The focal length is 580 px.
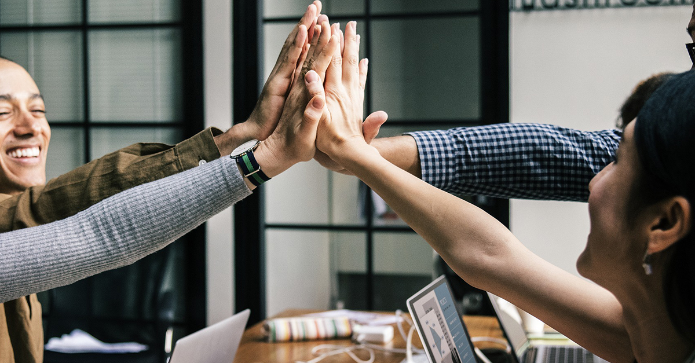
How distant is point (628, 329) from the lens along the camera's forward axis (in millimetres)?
900

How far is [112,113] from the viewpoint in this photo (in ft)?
11.6

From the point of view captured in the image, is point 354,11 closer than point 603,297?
No

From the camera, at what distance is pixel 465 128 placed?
1.45 m

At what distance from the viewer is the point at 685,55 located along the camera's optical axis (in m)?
3.06

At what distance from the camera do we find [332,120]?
4.22ft

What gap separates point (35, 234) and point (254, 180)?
374 mm

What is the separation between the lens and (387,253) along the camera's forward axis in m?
3.42

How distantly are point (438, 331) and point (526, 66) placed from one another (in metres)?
2.27

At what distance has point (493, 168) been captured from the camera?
4.61 ft

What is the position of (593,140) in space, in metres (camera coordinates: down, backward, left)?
(-0.10, -1.38, -0.59)

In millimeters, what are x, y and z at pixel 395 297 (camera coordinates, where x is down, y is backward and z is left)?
(687, -3424, -282)

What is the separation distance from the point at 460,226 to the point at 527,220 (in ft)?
8.13

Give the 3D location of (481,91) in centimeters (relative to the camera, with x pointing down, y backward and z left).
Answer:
(-50, -322, -74)

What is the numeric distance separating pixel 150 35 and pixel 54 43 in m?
0.62

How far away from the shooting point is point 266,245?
11.6ft

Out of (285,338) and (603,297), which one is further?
(285,338)

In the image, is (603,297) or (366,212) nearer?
(603,297)

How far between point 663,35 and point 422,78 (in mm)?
1291

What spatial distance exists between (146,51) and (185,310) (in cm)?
158

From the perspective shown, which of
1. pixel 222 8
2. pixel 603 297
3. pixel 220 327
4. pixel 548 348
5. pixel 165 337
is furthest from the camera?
pixel 222 8

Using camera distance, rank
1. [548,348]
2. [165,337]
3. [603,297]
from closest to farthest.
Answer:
[603,297] → [548,348] → [165,337]

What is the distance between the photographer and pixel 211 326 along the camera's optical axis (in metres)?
1.20
